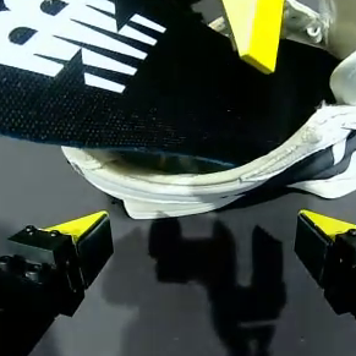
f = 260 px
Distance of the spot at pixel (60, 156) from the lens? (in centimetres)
22.5 centimetres or so.
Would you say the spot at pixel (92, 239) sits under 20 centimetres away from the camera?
yes
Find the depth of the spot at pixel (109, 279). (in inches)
It's roughly 7.7 inches from the lens.
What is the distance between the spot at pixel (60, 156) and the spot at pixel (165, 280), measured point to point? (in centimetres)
About 14.2 centimetres, straight-line.
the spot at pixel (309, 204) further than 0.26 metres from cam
no
